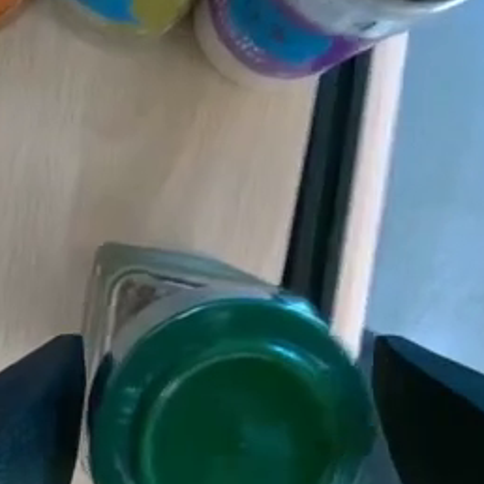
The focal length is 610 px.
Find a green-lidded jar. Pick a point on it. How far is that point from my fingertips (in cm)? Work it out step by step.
Where the fingertips would meet: pixel (231, 360), depth ≈ 10.9 cm
Green-lidded jar: pixel (224, 436), depth ≈ 8.8 cm
Ahead = object depth − fingertip depth = 8.8 − 10.9 = -2.1 cm
Right of the fingertips ≈ -0.3 cm
Down from the fingertips ≈ 0.7 cm
Straight-line distance = √(ahead² + right² + down²) = √((-2.1)² + (-0.3)² + 0.7²) = 2.2 cm
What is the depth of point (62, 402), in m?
0.090
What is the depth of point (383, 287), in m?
0.265
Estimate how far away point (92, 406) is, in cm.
8.9
